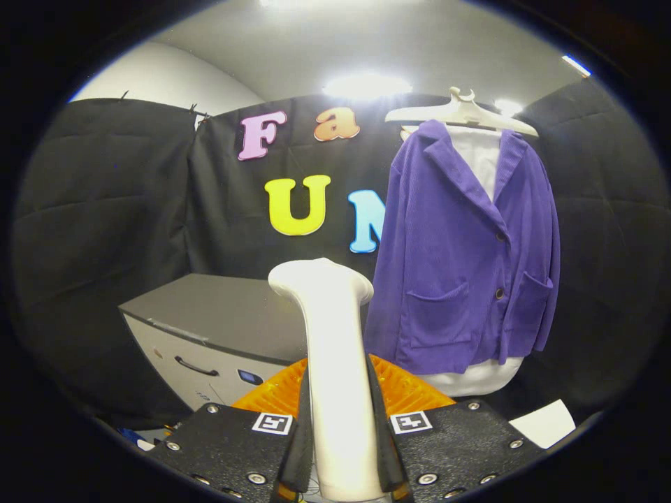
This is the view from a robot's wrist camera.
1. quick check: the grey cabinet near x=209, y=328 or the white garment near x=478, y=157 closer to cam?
grey cabinet
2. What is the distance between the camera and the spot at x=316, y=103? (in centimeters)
96.6
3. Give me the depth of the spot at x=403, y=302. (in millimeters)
425
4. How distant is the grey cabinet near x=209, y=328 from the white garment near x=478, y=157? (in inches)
24.5
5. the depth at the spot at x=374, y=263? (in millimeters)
1003
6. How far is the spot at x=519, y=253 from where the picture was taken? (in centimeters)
34.3
